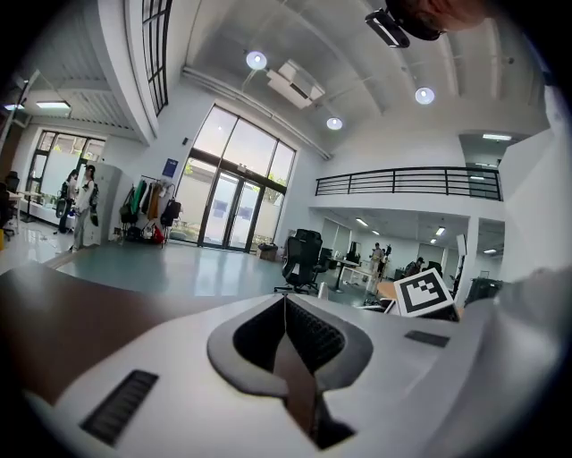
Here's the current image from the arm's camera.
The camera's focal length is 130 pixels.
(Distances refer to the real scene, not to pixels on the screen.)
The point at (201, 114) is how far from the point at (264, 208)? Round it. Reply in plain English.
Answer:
About 3.8 m, straight-line.
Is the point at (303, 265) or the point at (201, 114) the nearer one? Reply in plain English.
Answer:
the point at (303, 265)
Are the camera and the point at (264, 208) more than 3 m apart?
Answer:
yep
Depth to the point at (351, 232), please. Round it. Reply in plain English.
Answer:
I'd estimate 8.0 m.
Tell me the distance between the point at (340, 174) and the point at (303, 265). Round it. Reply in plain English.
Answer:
Roughly 4.4 m in a straight line.
